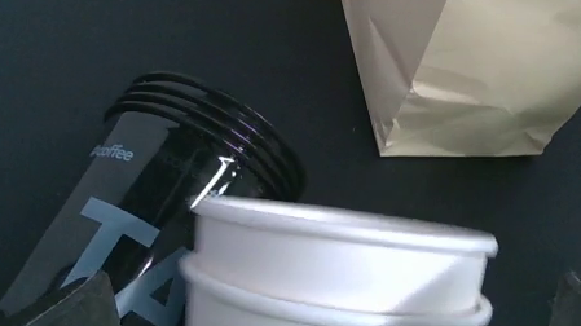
**Question:** Hey, is the hand aimed at the black cup at (162, 193) to within about 26 millimeters? (yes/no)
**Answer:** no

**Question:** Along the line the hand is pointing, how far ahead of the fingertips does the black cup at (162, 193) lie, in mm?
**Answer:** 72

